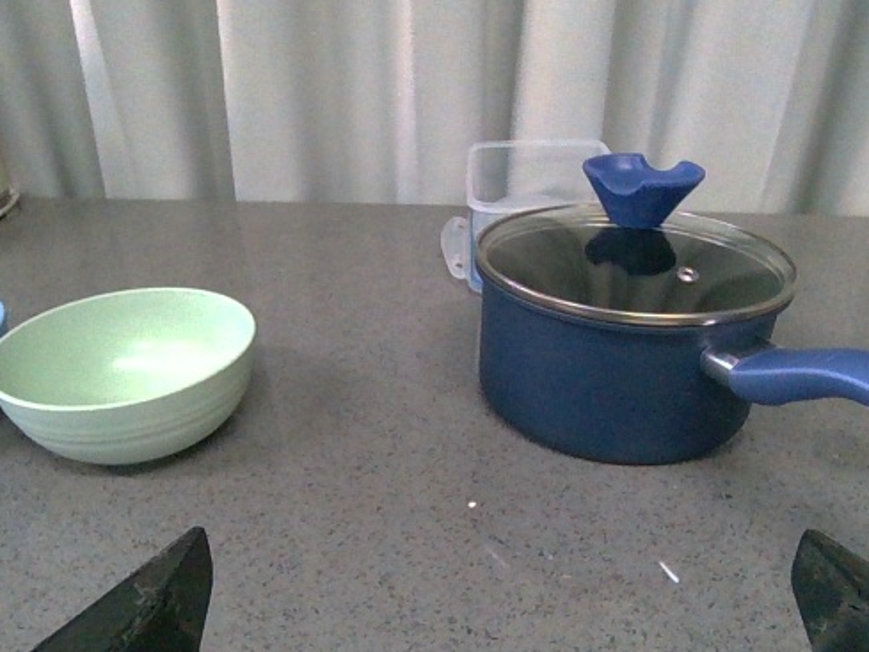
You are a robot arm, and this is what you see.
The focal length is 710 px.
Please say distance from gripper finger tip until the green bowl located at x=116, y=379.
Distance from the fingertips to the green bowl: 377 millimeters.

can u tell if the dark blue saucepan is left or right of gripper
The dark blue saucepan lies to the gripper's right.

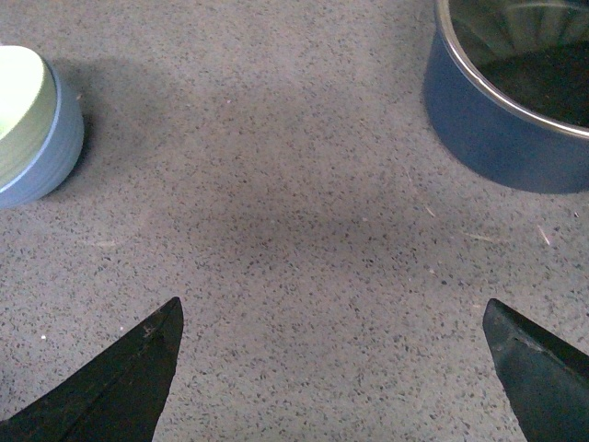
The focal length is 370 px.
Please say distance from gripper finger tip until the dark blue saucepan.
Distance from the fingertips to the dark blue saucepan: 145 millimeters.

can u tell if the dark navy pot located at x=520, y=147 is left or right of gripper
The dark navy pot lies to the gripper's right.

